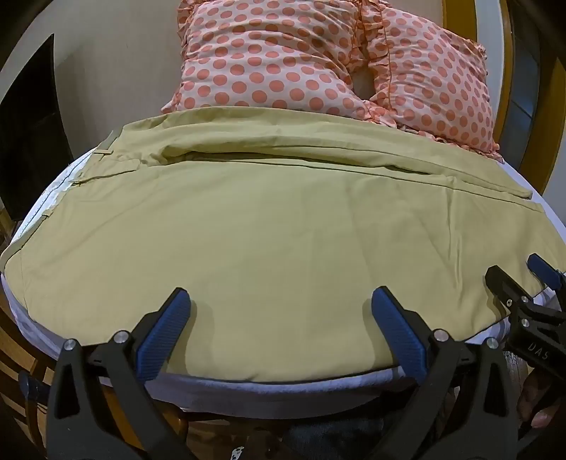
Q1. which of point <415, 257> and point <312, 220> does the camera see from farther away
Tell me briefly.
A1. Point <312, 220> lies farther out.

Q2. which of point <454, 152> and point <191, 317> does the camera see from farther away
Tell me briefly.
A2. Point <454, 152> lies farther out.

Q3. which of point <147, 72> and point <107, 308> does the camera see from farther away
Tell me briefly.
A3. Point <147, 72> lies farther out.

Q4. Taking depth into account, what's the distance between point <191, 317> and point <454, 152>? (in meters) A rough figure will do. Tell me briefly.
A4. ~0.49 m

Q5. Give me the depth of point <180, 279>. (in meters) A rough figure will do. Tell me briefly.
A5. 0.12 m.

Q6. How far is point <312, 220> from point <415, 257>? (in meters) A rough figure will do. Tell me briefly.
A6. About 0.08 m apart.

